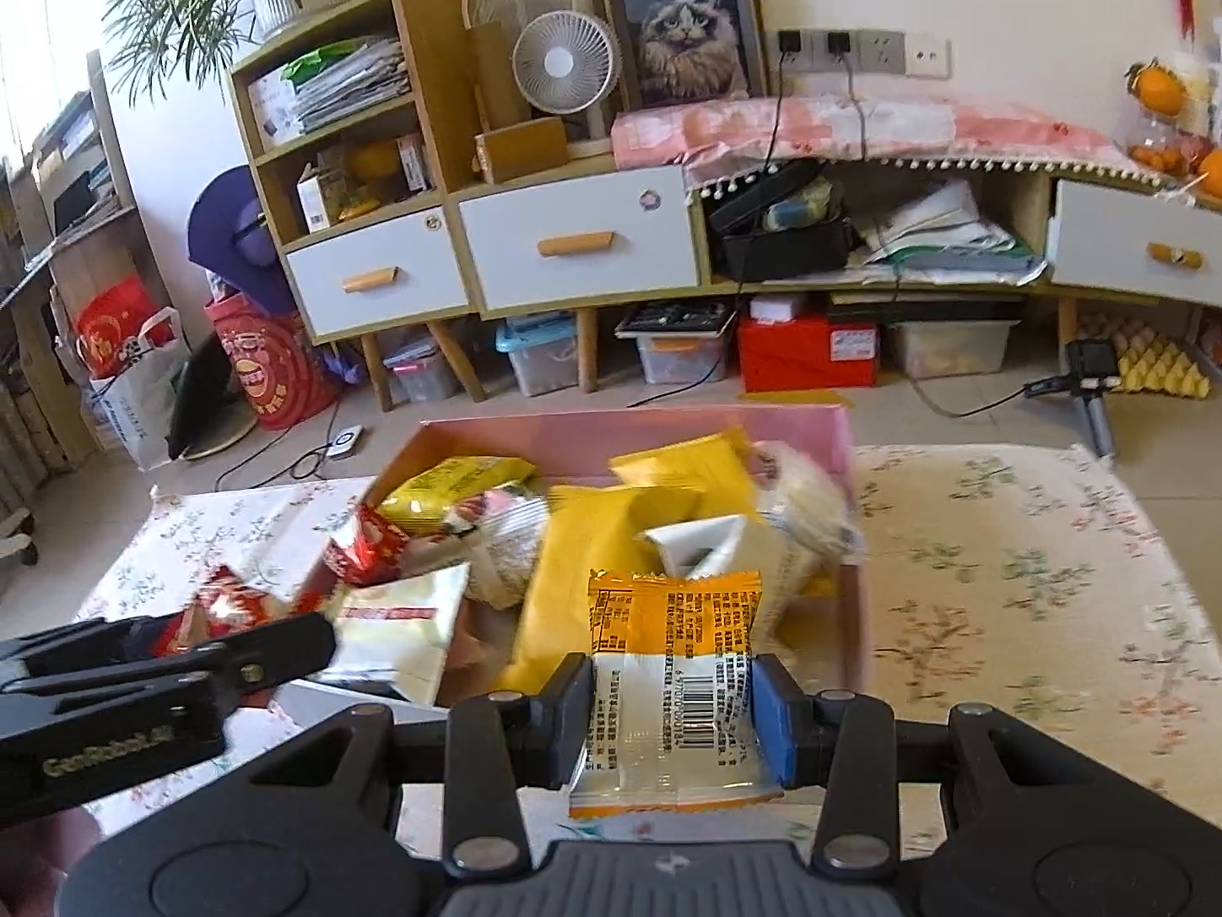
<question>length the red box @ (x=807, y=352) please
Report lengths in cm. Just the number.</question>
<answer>23.2</answer>
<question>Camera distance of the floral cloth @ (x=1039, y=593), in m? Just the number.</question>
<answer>0.260</answer>
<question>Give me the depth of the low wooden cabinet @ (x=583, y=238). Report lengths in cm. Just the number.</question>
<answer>89.7</answer>
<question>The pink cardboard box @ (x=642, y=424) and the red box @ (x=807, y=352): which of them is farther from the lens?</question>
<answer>red box</answer>
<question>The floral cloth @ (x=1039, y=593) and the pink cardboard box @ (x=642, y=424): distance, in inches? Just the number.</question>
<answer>8.9</answer>
